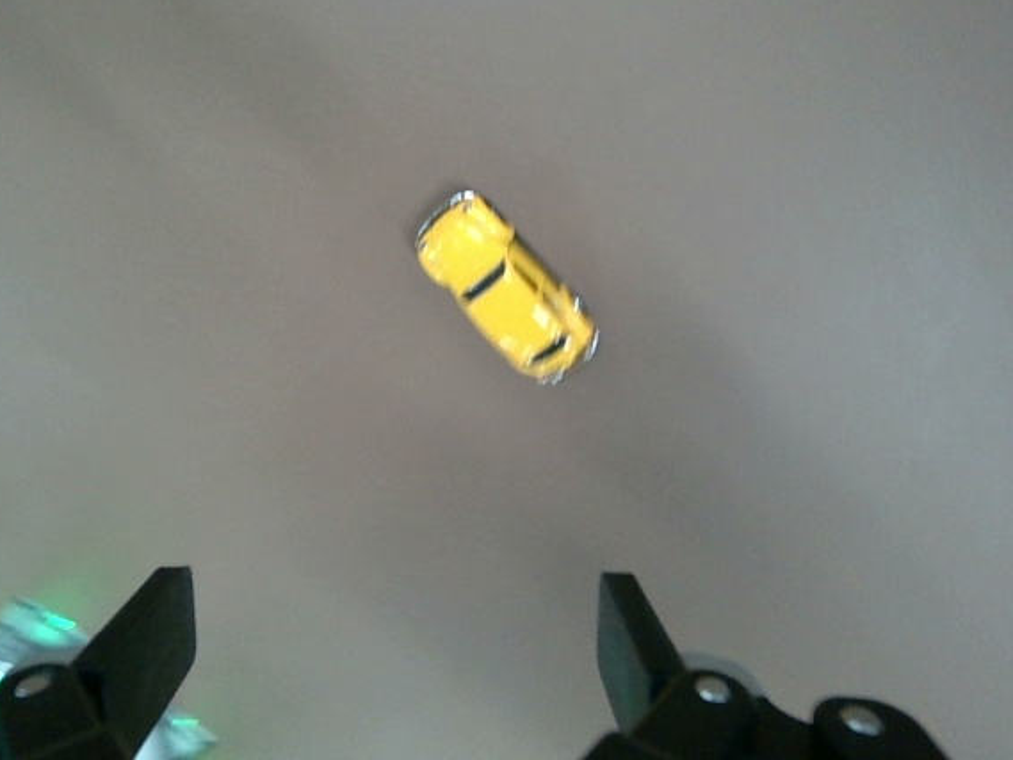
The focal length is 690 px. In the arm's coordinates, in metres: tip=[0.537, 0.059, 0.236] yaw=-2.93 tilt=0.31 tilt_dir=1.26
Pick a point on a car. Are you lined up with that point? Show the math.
Car: pixel (527, 314)
Going straight down, the gripper lands at: (483, 308)
Gap right in the image ≈ 0.022 m
Gap up in the image ≈ -0.002 m
Image right, in the arm's axes = (cos(yaw), sin(yaw)) = (cos(-2.93), sin(-2.93)) = (-0.978, -0.210)
Image up, in the arm's axes = (-sin(yaw), cos(yaw)) = (0.210, -0.978)
Move = gap right · image right + gap up · image up = 0.022 · (-0.978, -0.210) + (-0.002) · (0.210, -0.978) = (-0.022, -0.003) m
New position = tip + move = (0.537, 0.059) + (-0.022, -0.003) = (0.515, 0.056) m
Distance to move = √((-0.022)² + (-0.003)²) = 0.022 m
Lined up (within 0.02 m)? 0.022 ≥ 0.02, so no
